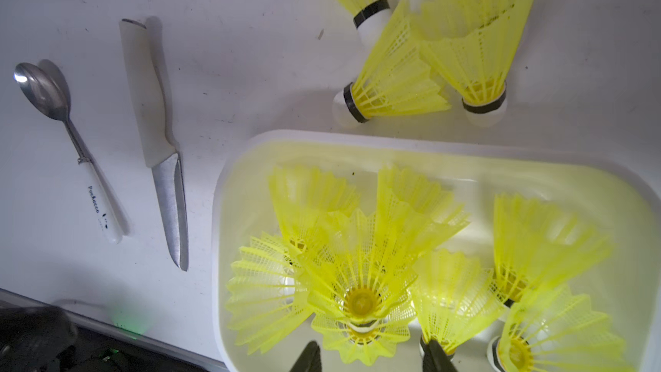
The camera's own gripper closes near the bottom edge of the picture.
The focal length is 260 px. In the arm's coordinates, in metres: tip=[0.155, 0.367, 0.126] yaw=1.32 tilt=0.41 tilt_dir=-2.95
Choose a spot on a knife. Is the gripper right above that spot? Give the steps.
Knife: pixel (147, 98)
Spot straight below the gripper: (387, 286)
Offset right in the image ~ -0.207 m
Offset up in the image ~ 0.123 m
Image right, in the arm's axes = (cos(yaw), sin(yaw)) = (cos(1.32), sin(1.32)) = (0.248, 0.969)
Image up, in the arm's axes = (-sin(yaw), cos(yaw)) = (-0.969, 0.248)
Move = offset right * image right + offset up * image up = -0.207 * (0.248, 0.969) + 0.123 * (-0.969, 0.248) = (-0.171, -0.170) m
Goal = tip + move = (0.155, 0.367) + (-0.171, -0.170) = (-0.016, 0.197) m
Distance to move = sqrt((-0.171)**2 + (-0.170)**2) = 0.241 m
Lined up (within 0.02 m)? 0.241 >= 0.02, so no
